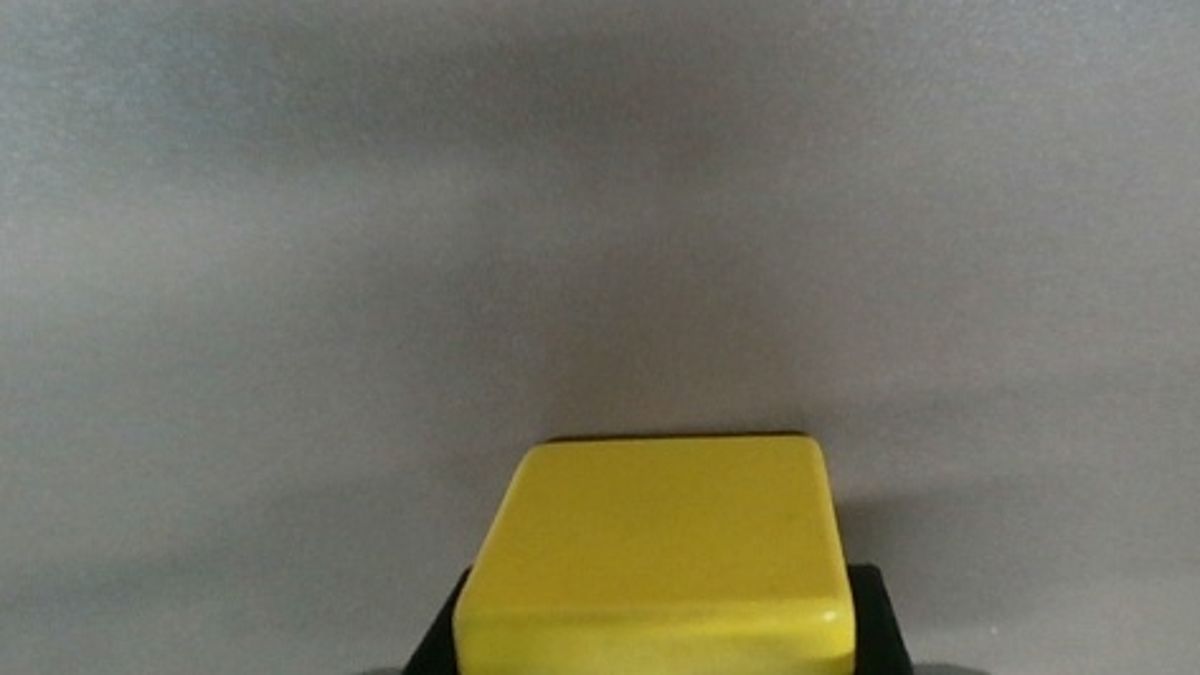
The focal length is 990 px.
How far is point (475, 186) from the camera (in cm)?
15.0
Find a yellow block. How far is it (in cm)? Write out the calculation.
Location: (655, 617)
Edges: (457, 648), (851, 648)
Span in the image = 851 − 457 = 394 px
Physical span ≈ 4.7 cm
Depth = focal length × physical span / span in the image = 990 × 4.7 / 394 = 11.8 cm
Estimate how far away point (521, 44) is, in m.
0.14
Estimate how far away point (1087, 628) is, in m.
0.17
